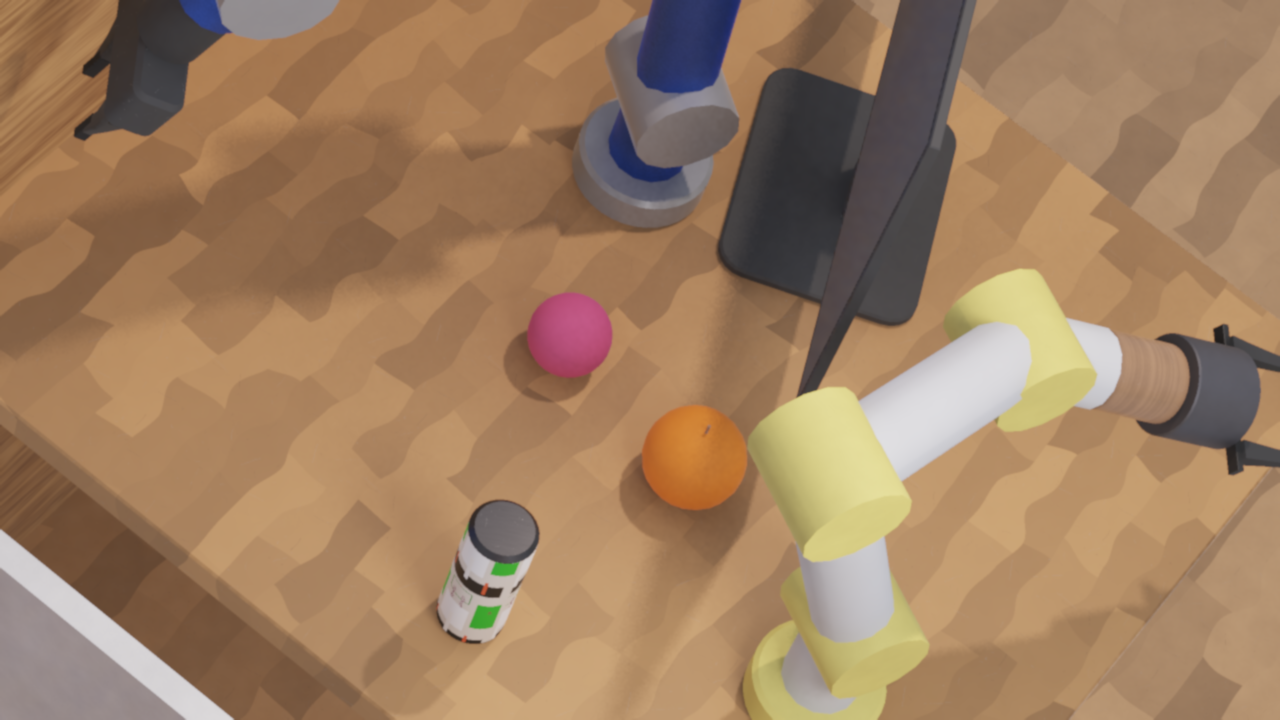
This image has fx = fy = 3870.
The depth of the ball seen at <569, 335> is 2.99 m.
The can seen at <487, 571> lies at a distance from the ball seen at <569, 335> of about 0.26 m.
The z-distance from the camera to the spot at pixel <788, 267> is 3.14 m.
From the lens, the monitor seen at <851, 181> is about 3.19 m away.
Checking the can seen at <487, 571> against the spot at pixel <1201, 303>, the farther from the camera turns out to be the spot at pixel <1201, 303>.
Between the monitor seen at <851, 181> and the spot at pixel <788, 267>, the distance is 0.10 m.
From the viewpoint of this photo, the spot at pixel <218, 32> is 2.69 m away.
